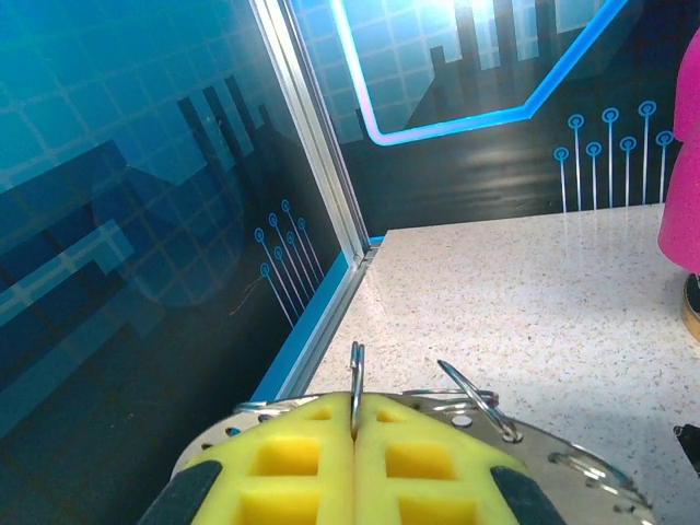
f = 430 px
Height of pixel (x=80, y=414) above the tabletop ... 0.139 metres
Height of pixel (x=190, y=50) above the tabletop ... 0.339 metres
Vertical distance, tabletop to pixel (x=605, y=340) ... 0.000 metres
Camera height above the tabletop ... 0.324 metres
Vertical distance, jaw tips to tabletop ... 0.250 metres
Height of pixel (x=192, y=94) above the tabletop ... 0.301 metres
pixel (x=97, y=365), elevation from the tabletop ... 0.158 metres
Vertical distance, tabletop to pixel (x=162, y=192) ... 0.237 metres
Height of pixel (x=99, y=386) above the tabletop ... 0.143 metres
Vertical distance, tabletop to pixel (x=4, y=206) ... 0.287 metres
